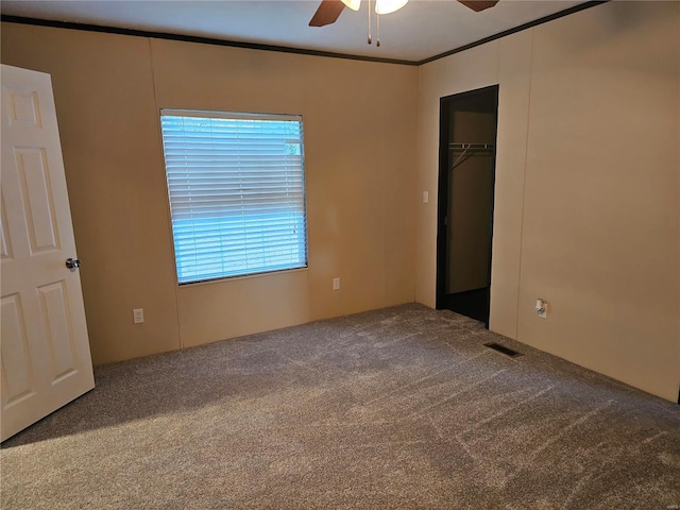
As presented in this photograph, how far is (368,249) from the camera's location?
172 inches

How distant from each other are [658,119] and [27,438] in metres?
4.18

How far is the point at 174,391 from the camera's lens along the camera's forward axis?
288cm

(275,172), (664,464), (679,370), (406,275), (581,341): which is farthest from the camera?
(406,275)

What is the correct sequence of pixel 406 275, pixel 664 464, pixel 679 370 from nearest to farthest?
pixel 664 464, pixel 679 370, pixel 406 275

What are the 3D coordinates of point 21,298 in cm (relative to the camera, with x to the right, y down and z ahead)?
(-188, 25, 244)

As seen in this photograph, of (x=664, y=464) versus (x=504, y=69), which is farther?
(x=504, y=69)

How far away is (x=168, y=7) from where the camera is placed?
2684 millimetres

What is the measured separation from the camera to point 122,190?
3219 millimetres

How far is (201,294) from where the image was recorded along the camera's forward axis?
3.61 meters

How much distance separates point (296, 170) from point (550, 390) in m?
2.72

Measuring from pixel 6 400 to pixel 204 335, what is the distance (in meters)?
1.49

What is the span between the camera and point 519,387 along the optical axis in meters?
2.82

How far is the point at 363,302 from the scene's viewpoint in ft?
14.6

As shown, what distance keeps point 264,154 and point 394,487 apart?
281 centimetres

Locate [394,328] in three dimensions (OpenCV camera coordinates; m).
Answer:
(0.53, 0.71, 3.96)

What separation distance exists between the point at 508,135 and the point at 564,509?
271cm

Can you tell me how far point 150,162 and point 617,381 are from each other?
3.82m

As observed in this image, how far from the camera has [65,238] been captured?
270 centimetres

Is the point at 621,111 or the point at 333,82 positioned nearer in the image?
the point at 621,111

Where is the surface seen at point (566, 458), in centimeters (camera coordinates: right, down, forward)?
(116, 104, 210)

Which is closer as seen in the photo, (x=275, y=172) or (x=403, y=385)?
(x=403, y=385)

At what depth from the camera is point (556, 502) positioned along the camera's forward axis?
6.00 ft
